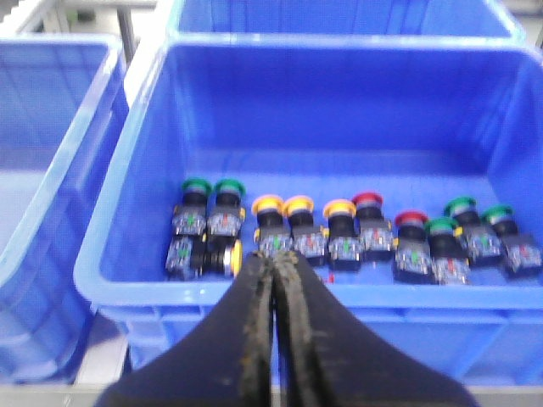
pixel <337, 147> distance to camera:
0.574 meters.
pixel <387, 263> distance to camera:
0.459 meters.
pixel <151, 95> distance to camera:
0.395 meters.
